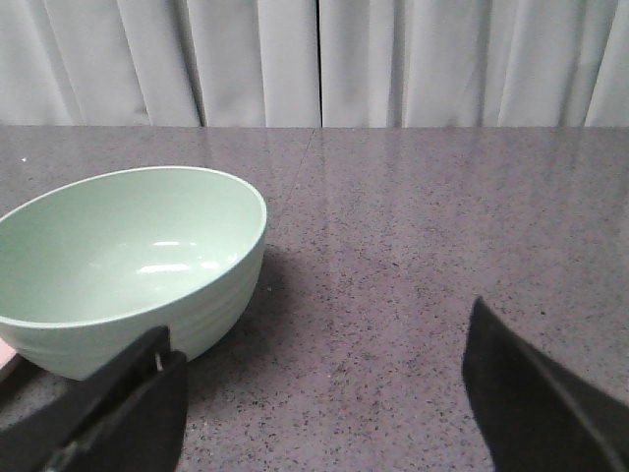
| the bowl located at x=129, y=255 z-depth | 42.8 centimeters. |
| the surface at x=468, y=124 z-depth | 72.6 centimeters. |
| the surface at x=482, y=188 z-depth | 56.4 centimeters. |
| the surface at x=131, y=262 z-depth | 42.8 centimeters. |
